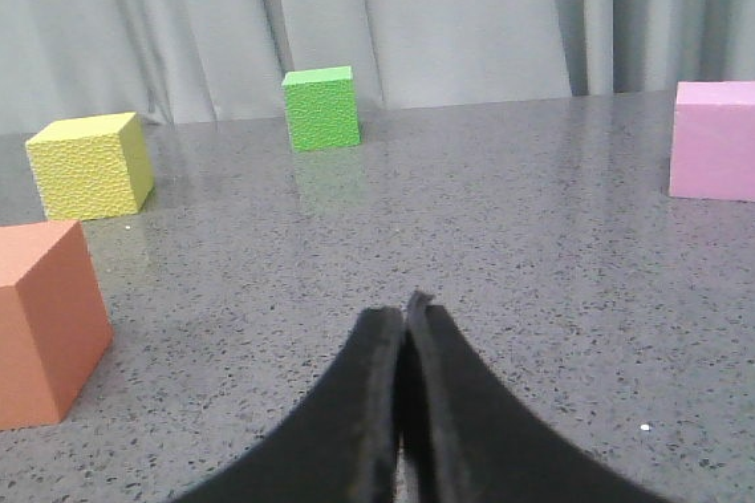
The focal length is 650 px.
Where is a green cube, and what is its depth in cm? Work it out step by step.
Location: (319, 94)
Opposite edges: (316, 69), (325, 146)
Size in the image = sqrt((325 - 316)**2 + (146 - 69)**2) = 78 px
True size ~ 7.2 cm
Distance = focal length * true size / size in the image = 650 * 7.2 / 78 = 60.0 cm
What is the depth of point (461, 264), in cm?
35.0
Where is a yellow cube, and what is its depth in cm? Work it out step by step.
Location: (89, 162)
Opposite edges: (84, 118), (96, 217)
Size in the image = sqrt((96 - 84)**2 + (217 - 118)**2) = 100 px
True size ~ 7.5 cm
Distance = focal length * true size / size in the image = 650 * 7.5 / 100 = 48.8 cm
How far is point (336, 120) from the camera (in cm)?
56.7
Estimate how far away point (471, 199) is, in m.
0.435
